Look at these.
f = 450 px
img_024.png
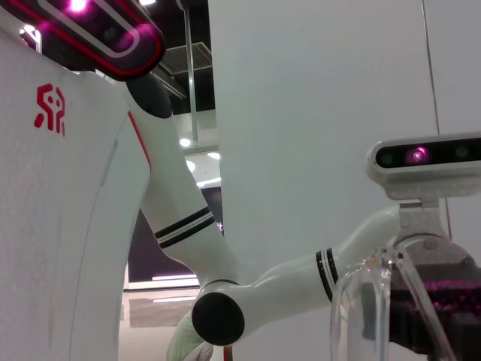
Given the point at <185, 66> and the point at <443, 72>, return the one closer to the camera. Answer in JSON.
{"result": "point at <443, 72>"}
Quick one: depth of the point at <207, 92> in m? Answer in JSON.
{"result_m": 3.502}
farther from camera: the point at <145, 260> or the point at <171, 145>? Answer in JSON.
{"result": "point at <145, 260>"}
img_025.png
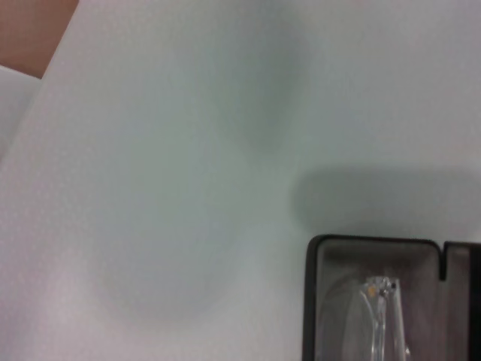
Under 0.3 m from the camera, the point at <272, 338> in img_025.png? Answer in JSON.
{"result": true}
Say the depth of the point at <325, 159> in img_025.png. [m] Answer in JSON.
{"result_m": 0.240}
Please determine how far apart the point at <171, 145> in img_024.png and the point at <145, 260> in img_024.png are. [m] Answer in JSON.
{"result_m": 4.255}
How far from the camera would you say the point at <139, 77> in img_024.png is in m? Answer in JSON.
{"result_m": 0.319}
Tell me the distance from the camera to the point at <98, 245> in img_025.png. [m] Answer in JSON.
{"result_m": 0.216}
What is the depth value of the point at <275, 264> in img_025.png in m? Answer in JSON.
{"result_m": 0.232}
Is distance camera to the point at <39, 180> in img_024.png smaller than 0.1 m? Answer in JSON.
{"result": false}
